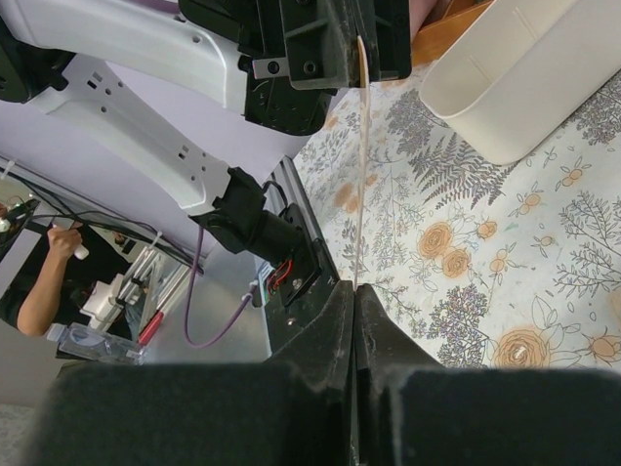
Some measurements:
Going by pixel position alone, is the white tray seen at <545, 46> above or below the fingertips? Above.
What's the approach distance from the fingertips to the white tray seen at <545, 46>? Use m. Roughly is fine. 0.22 m.
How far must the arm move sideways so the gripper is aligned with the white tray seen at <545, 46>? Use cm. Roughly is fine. 14 cm right.
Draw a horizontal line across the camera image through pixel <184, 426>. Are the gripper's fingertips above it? Yes.
